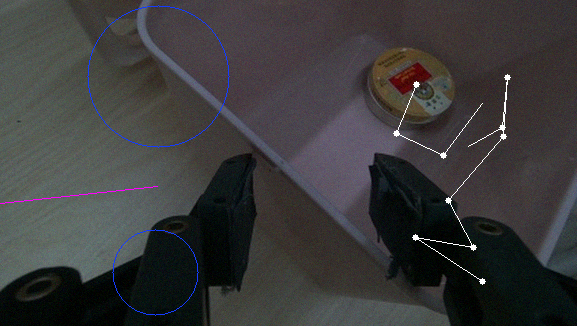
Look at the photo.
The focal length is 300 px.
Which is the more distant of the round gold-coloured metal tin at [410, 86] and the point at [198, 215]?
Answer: The round gold-coloured metal tin at [410, 86].
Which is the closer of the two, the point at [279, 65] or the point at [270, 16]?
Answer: Closer: the point at [270, 16]
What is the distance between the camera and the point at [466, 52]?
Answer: 9.2 in.
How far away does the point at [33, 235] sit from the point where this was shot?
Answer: The point at [33, 235] sits about 7.5 in away.
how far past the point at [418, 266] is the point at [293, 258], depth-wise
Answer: The point at [293, 258] is farther by 4.9 in.
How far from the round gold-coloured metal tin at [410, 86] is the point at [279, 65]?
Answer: roughly 4.2 in
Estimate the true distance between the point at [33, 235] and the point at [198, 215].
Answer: Around 7.4 in.
